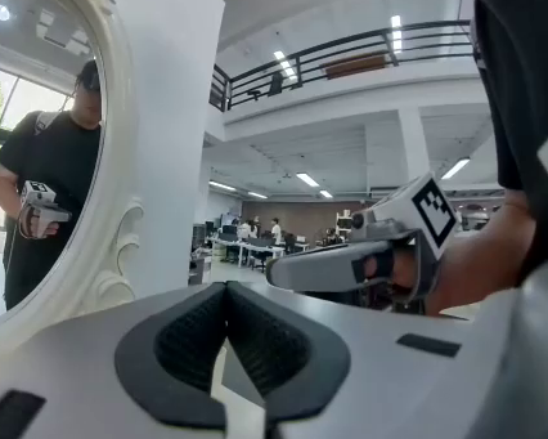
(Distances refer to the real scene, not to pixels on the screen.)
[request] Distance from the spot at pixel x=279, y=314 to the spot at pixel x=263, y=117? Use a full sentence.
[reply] The straight-line distance between the spot at pixel x=263, y=117 and the spot at pixel x=279, y=314 is 301 centimetres.
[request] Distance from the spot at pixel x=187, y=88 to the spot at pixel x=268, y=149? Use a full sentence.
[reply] The straight-line distance between the spot at pixel x=268, y=149 and the spot at pixel x=187, y=88 is 347 centimetres.
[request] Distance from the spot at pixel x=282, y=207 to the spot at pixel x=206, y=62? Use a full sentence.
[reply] The straight-line distance between the spot at pixel x=206, y=62 and the spot at pixel x=282, y=207 is 536 centimetres.
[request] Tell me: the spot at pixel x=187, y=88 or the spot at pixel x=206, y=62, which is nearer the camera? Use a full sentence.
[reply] The nearer to the camera, of the spot at pixel x=187, y=88 and the spot at pixel x=206, y=62, is the spot at pixel x=187, y=88.
